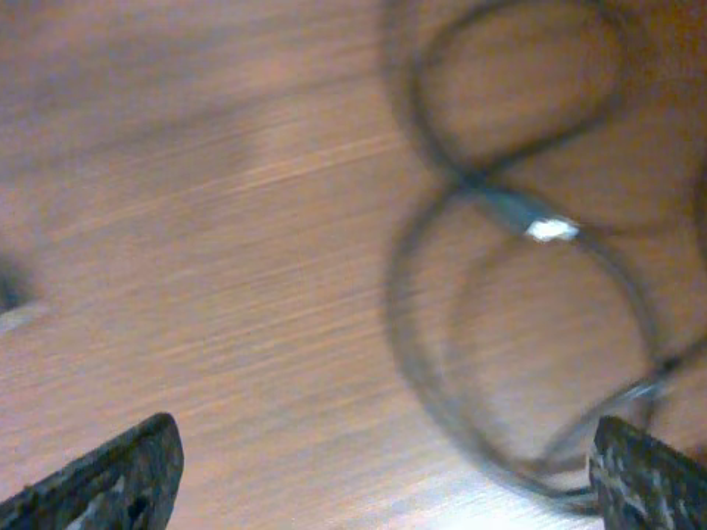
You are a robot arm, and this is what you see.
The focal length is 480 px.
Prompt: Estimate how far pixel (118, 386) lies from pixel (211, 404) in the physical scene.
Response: Roughly 4.6 centimeters in a straight line.

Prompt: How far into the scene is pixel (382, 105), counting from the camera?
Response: Roughly 27.9 centimeters from the viewpoint.

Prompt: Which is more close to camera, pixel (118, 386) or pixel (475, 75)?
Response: Pretty sure it's pixel (118, 386).

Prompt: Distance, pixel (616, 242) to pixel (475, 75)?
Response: Estimated: 13.1 centimeters.

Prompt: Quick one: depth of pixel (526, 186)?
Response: I'd estimate 27.5 centimeters.

